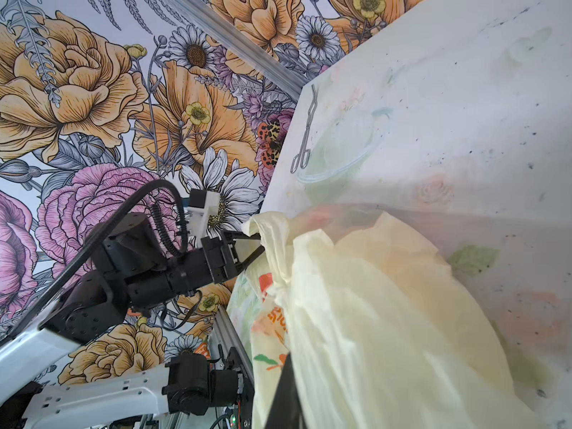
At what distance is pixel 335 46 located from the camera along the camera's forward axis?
0.63 metres

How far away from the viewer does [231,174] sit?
2.569 feet

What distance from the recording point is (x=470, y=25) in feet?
1.04

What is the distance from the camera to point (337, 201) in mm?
435

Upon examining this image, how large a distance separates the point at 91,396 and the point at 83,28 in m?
0.73

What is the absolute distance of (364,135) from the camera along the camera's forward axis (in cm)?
43.3

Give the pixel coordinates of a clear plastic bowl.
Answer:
[342, 148]

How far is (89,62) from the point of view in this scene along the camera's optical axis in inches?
24.51

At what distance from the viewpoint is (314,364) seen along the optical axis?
0.07 m

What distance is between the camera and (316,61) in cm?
70.7

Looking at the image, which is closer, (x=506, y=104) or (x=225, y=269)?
(x=506, y=104)

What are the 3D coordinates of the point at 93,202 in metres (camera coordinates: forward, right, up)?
(0.645, -0.486, 0.028)

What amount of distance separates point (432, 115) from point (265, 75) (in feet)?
2.03

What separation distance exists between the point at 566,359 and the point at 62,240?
884 mm

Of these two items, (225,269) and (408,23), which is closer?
(225,269)

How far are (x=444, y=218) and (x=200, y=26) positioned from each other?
786 mm

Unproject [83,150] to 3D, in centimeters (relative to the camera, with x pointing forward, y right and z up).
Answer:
(62.9, -49.4, 14.6)

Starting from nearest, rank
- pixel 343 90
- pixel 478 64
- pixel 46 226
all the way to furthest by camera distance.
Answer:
pixel 478 64 < pixel 343 90 < pixel 46 226
